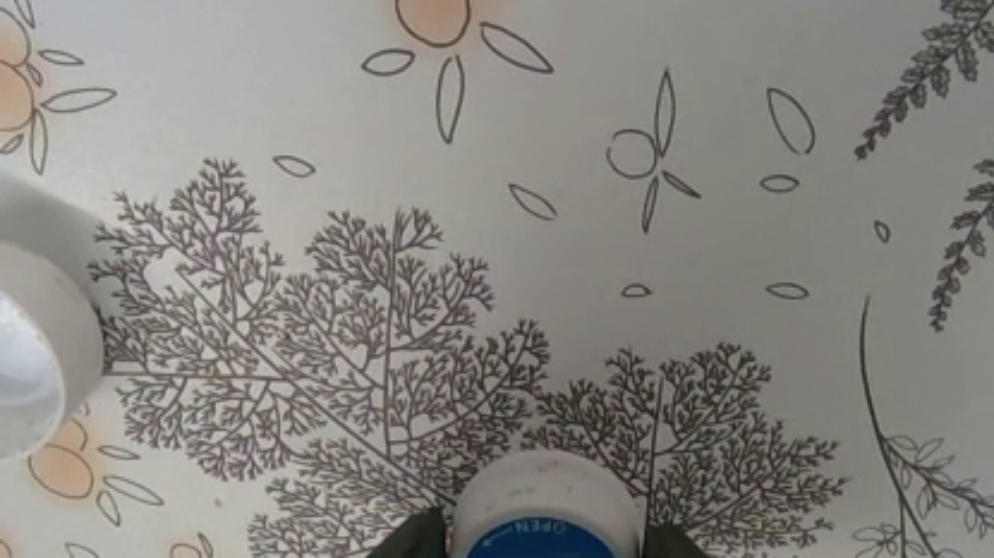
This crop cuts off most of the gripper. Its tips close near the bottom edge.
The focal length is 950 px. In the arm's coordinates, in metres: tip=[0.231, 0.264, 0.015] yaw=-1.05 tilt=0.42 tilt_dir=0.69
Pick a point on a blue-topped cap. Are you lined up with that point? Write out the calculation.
Blue-topped cap: pixel (547, 547)
Going straight down, the gripper lands at: (542, 538)
Error right in the picture ≈ 0.002 m
Error up in the picture ≈ 0.007 m
Picture right, in the arm's axes = (cos(yaw), sin(yaw)) = (cos(-1.05), sin(-1.05)) = (0.498, -0.867)
Picture up, in the arm's axes = (-sin(yaw), cos(yaw)) = (0.867, 0.498)
Move = error right · picture right + error up · picture up = 0.002 · (0.498, -0.867) + 0.007 · (0.867, 0.498) = (0.007, 0.002) m
Goal = tip + move = (0.231, 0.264) + (0.007, 0.002) = (0.238, 0.266) m
Length of the move = √(0.007² + 0.002²) = 0.007 m
Lined up (within 0.02 m)? 0.007 < 0.02, so yes
